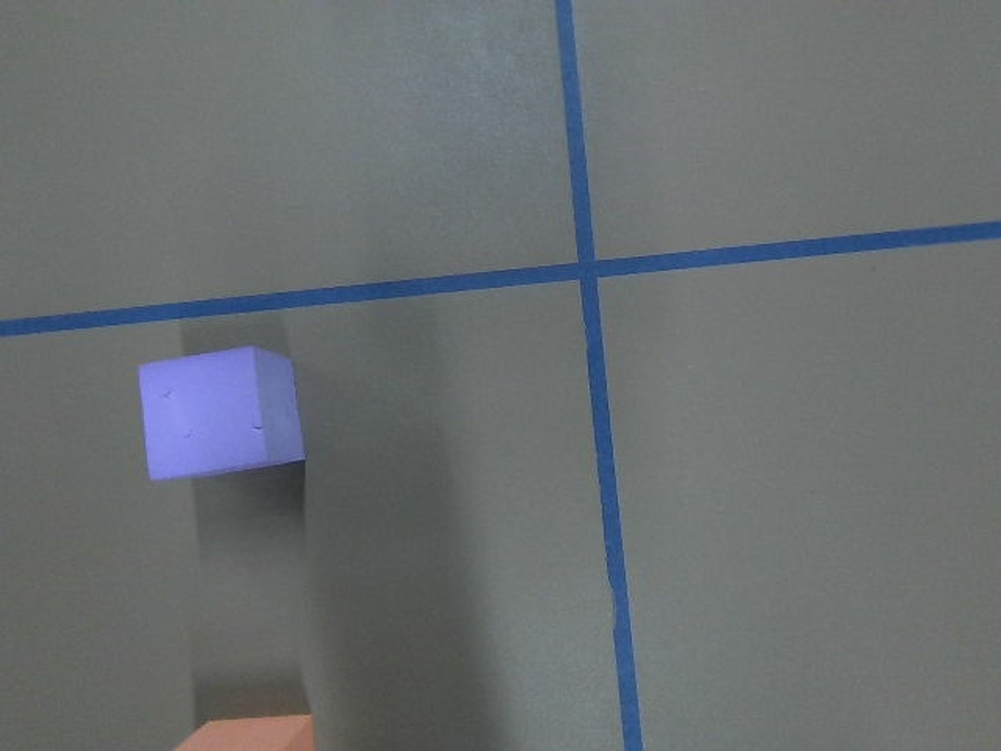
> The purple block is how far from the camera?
36.0 centimeters
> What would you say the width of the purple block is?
7.8 centimeters
